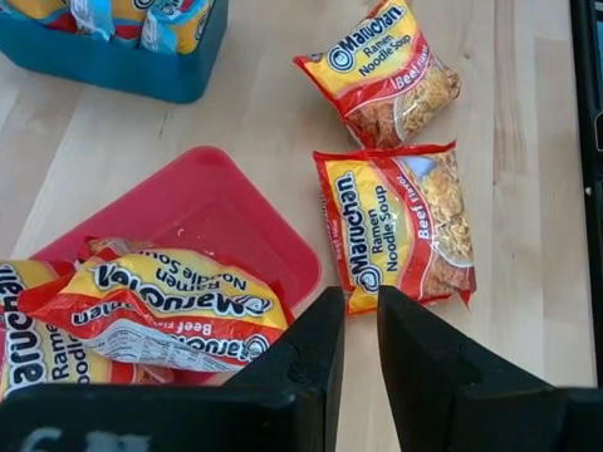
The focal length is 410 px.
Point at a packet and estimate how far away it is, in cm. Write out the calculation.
Position in the image: (387, 83)
Endpoints: (350, 32), (419, 129)
Size in the image = sqrt((419 - 350)^2 + (129 - 32)^2) = 119 px
Physical size: about 10.0 cm
Depth = focal length * physical size / size in the image = 410 * 10.0 / 119 = 34.5 cm
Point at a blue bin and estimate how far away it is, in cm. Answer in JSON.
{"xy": [161, 75], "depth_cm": 32.1}
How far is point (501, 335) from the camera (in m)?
0.33
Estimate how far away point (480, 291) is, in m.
0.34
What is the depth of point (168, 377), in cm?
25.2
